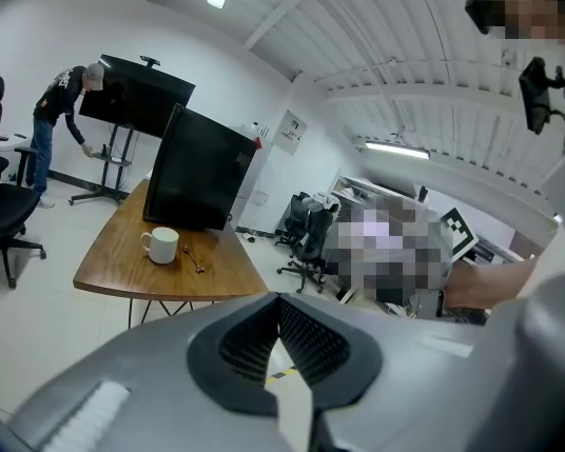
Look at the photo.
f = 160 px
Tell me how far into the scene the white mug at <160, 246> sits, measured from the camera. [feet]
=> I'd estimate 1.3 ft.
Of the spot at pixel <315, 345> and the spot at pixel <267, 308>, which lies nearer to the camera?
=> Should be the spot at pixel <315, 345>.
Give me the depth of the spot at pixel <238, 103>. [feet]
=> The spot at pixel <238, 103> sits about 6.0 ft away.
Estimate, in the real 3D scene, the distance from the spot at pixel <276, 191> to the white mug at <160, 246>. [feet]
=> It comes to 7.9 ft.
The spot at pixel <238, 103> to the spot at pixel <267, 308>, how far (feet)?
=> It's about 8.3 ft.
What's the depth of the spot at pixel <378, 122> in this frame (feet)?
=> About 7.9 ft from the camera.
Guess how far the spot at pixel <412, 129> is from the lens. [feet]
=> Somewhere near 6.6 ft.
